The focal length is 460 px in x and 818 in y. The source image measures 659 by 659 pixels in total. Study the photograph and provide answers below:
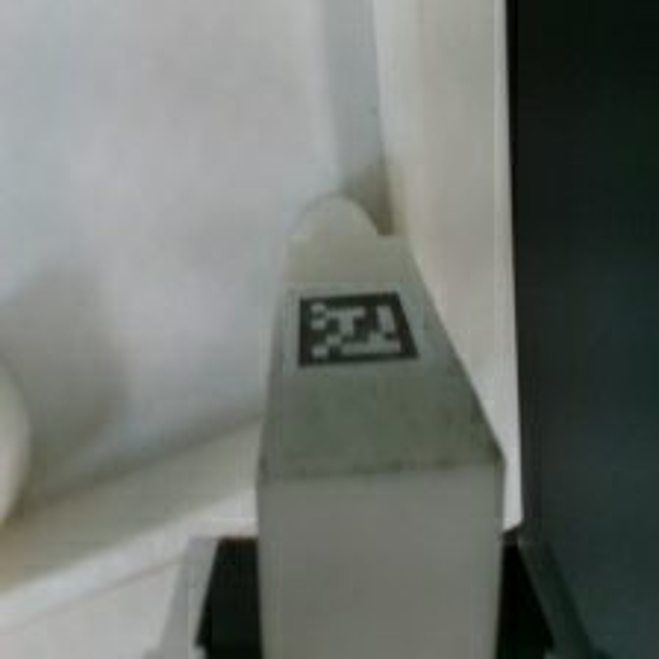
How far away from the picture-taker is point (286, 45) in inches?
5.27

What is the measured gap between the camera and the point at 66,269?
14.0 cm

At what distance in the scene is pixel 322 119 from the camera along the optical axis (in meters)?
0.138

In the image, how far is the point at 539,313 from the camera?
0.157 m

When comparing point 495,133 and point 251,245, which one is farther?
point 251,245

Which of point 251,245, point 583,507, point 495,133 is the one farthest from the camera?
point 583,507

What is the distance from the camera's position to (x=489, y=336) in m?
0.127

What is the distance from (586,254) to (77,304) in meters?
0.162

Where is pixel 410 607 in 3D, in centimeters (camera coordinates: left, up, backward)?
(-1.0, -2.1, -6.1)

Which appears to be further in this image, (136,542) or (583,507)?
(583,507)

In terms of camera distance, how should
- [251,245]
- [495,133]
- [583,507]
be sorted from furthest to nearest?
[583,507], [251,245], [495,133]

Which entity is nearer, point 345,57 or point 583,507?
point 345,57

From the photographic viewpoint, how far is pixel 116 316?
0.144 metres

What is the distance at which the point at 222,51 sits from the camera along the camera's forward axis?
0.435ft

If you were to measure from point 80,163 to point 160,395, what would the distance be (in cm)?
4.5

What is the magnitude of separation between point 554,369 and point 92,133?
0.502ft

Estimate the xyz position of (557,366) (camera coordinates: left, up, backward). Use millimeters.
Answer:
(-77, -8, -161)

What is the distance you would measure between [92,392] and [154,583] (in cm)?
4.4

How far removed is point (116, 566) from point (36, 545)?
0.102 feet

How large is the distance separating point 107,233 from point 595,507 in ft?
0.577

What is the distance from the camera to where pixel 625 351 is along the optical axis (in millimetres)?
162

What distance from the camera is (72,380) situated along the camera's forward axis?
0.146m

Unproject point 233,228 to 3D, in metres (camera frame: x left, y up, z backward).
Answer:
(0.031, 0.017, -0.142)
